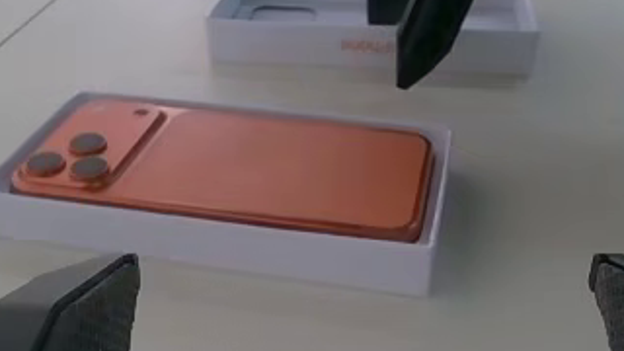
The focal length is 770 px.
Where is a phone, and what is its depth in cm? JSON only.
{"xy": [305, 174], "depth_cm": 30.0}
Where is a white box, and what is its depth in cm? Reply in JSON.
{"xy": [252, 248], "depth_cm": 28.0}
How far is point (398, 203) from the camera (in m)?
0.281
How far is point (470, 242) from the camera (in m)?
0.294
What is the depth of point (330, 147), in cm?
31.9
